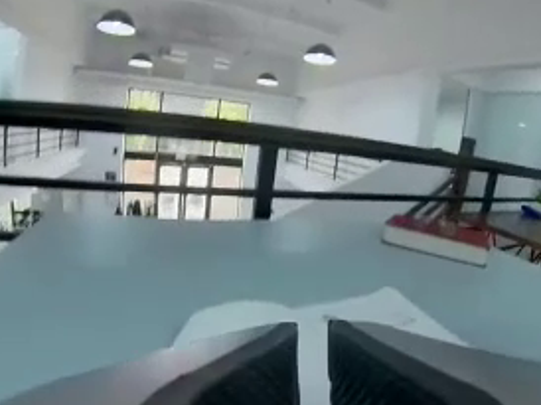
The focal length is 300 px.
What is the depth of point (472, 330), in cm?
40.7
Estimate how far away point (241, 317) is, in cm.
37.9
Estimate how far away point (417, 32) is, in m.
4.353
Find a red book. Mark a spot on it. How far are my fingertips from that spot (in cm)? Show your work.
Where the fingertips would meet: at (334, 321), depth ≈ 11.0 cm
Red book: at (445, 240), depth ≈ 74.1 cm
Forward = object depth - fingertip depth = 74.1 - 11.0 = 63.1 cm
Right of the fingertips ≈ 33.6 cm
Down from the fingertips ≈ 9.3 cm
Total distance = √(forward² + right² + down²) = √(63.1² + 33.6² + 9.3²) = 72.1 cm
